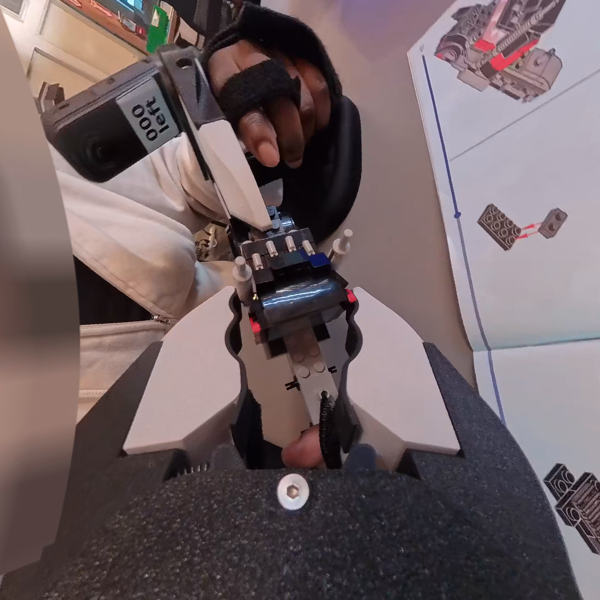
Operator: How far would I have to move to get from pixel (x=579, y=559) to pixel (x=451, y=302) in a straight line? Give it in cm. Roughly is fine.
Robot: About 10cm
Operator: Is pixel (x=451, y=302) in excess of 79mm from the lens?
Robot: Yes
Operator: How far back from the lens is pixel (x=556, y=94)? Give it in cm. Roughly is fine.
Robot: About 11cm
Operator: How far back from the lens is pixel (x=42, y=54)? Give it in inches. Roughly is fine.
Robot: About 154in
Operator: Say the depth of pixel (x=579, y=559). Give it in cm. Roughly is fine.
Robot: About 9cm
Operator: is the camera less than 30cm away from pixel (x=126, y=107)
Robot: Yes
